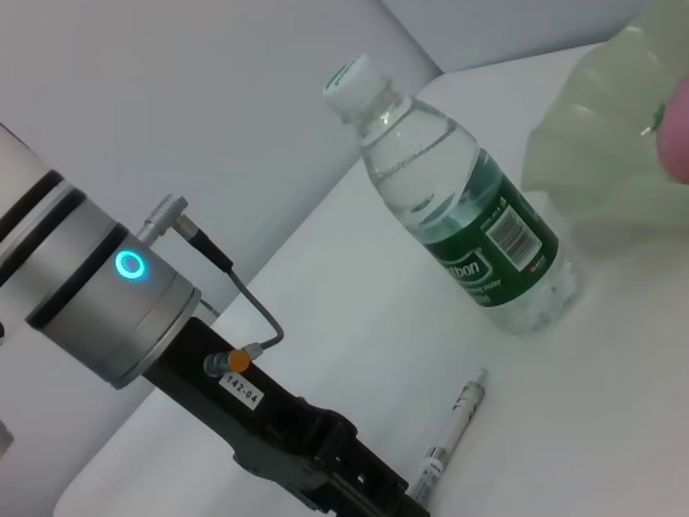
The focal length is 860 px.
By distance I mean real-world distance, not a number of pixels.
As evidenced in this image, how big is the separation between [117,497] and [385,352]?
0.299 metres

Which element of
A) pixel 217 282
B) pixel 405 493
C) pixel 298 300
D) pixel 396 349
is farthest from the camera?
pixel 217 282

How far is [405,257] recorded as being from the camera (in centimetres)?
67.4

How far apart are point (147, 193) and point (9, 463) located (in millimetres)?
287

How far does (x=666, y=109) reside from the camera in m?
0.444

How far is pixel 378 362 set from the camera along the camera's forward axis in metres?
0.585

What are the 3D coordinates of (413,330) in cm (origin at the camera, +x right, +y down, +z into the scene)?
(4.7, 4.9, 58.1)

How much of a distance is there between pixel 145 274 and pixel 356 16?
609 mm

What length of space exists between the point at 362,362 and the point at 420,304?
57mm

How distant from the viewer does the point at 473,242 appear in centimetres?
45.0

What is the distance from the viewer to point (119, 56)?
2.725 feet

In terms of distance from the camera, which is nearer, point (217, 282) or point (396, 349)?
point (396, 349)

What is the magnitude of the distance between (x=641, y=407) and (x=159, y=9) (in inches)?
24.61

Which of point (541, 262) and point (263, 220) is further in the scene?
point (263, 220)

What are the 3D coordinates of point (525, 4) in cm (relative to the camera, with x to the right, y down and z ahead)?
(15.5, -21.7, 74.2)

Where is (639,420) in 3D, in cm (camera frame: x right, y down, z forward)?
(13.0, 7.2, 38.0)

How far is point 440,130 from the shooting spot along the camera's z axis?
1.446ft

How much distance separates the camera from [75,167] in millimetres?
835

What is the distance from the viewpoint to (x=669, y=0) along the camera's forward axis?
0.527 meters

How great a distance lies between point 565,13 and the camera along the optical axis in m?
0.715

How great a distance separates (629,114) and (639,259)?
111 mm

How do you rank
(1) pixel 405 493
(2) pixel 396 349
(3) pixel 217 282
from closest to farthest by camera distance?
(1) pixel 405 493, (2) pixel 396 349, (3) pixel 217 282

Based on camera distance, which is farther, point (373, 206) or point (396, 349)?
point (373, 206)
